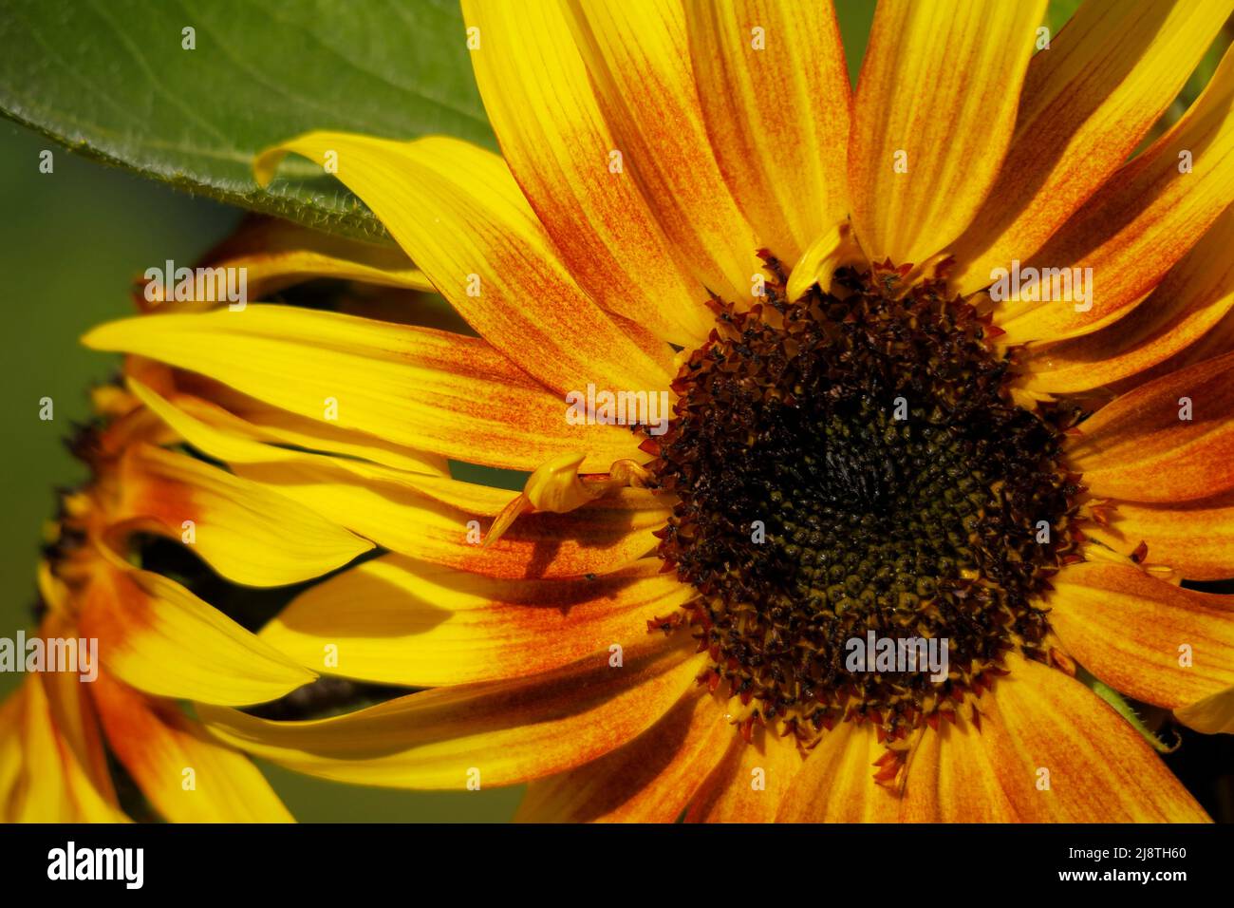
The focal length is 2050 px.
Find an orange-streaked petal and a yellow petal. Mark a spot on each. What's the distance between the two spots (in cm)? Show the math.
Orange-streaked petal: at (480, 723), depth ≈ 24.6 cm
Yellow petal: at (373, 379), depth ≈ 24.2 cm
Gap in the image plane ≈ 4.3 cm
Depth gap = 24.6 − 24.2 = 0.4 cm
Total distance = √(gap in the image plane² + depth gap²) = √(4.3² + 0.4²) = 4.3 cm
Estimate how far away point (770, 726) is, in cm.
25.1
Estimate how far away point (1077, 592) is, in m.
0.240
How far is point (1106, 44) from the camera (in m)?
0.222
